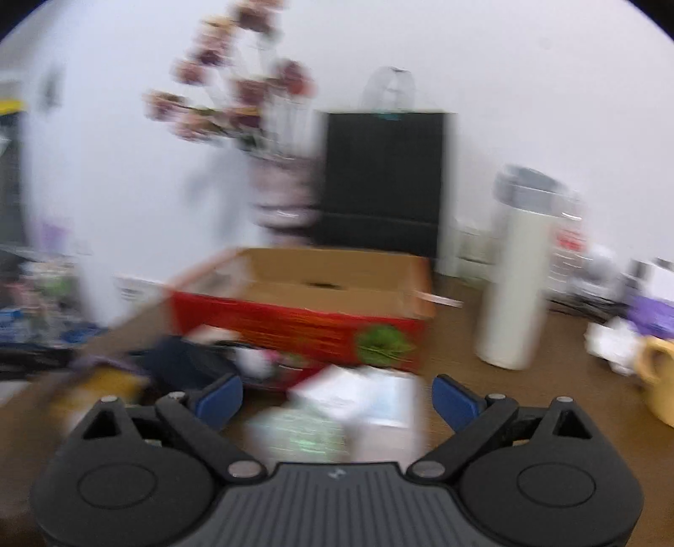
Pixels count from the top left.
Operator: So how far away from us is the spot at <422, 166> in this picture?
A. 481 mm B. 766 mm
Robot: A
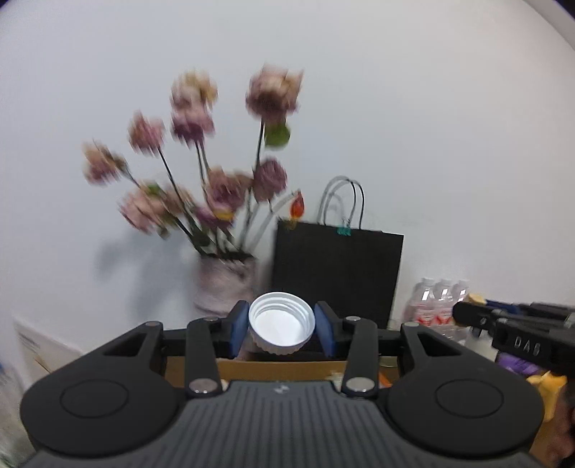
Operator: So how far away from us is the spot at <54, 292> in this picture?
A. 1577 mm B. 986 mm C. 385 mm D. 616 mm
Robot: D
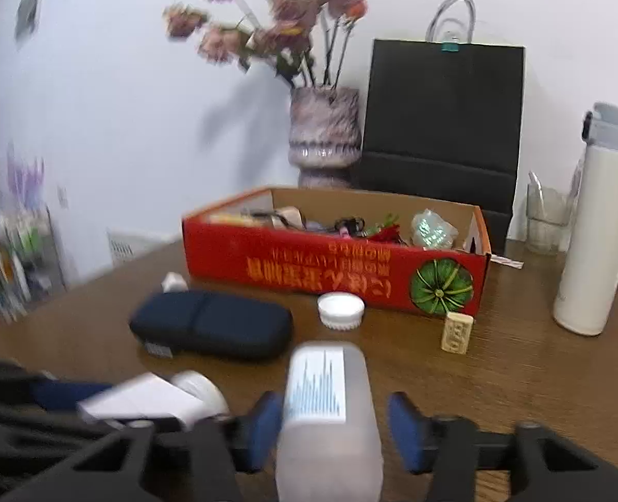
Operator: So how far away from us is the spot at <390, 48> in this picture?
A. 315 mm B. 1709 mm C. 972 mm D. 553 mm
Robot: D
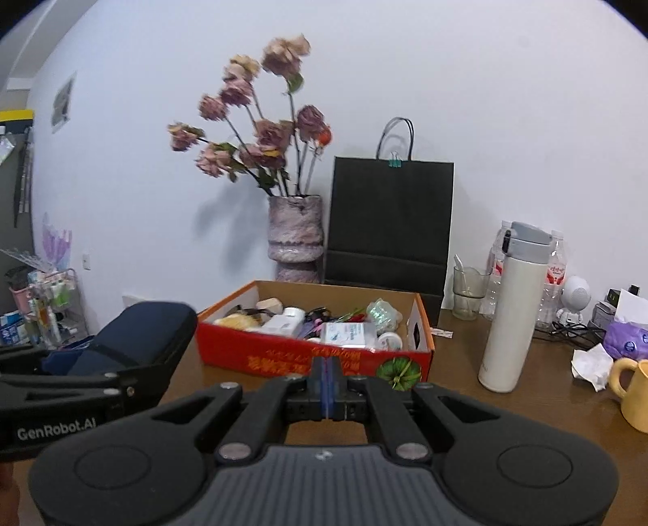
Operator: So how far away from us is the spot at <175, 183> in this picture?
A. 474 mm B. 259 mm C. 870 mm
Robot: C
